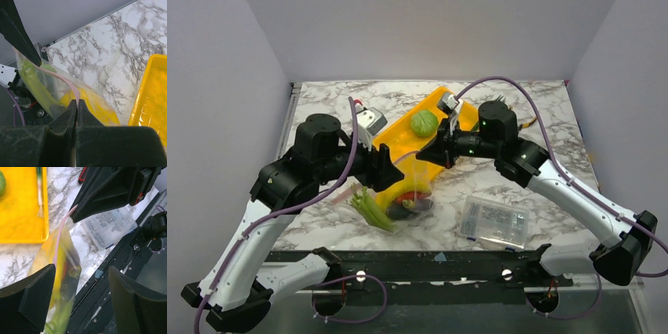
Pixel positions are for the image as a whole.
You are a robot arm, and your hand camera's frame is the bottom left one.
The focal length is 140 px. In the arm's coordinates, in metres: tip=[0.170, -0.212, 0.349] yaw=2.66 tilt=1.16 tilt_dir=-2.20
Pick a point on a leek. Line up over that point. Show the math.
Leek: pixel (39, 191)
Going straight down, the gripper lands at: (53, 281)
Offset right in the picture ~ -0.071 m
Offset up in the picture ~ 0.310 m
Picture right, in the arm's axes = (cos(yaw), sin(yaw)) = (cos(2.66), sin(2.66)) = (-0.886, 0.463)
Picture up, in the arm's axes = (-sin(yaw), cos(yaw)) = (-0.463, -0.886)
Move = offset right * picture right + offset up * picture up = -0.071 * (-0.886, 0.463) + 0.310 * (-0.463, -0.886) = (-0.081, -0.308) m
Goal = tip + move = (0.170, -0.212) + (-0.081, -0.308) = (0.089, -0.520) m
Length of the move = sqrt((-0.081)**2 + (-0.308)**2) = 0.318 m
Already lined up (within 0.02 m)? 0.318 >= 0.02, so no
